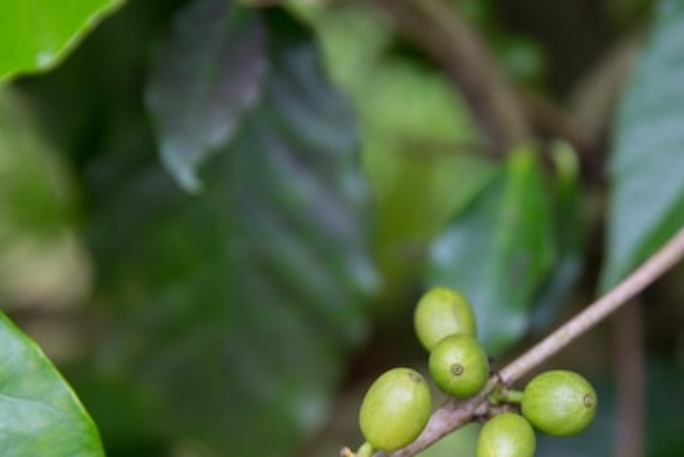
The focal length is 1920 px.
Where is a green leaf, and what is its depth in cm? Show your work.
Pixel: (241, 272)
Edges: (192, 438), (306, 29)
Span in the image = sqrt((306 - 192)**2 + (438 - 29)**2) = 425 px
Actual span ~ 12.7 cm
Distance from the camera = focal length * actual span / span in the image = 1920 * 12.7 / 425 = 57.4 cm
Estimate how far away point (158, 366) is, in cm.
58.8
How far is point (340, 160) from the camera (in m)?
0.550
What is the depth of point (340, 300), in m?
0.577
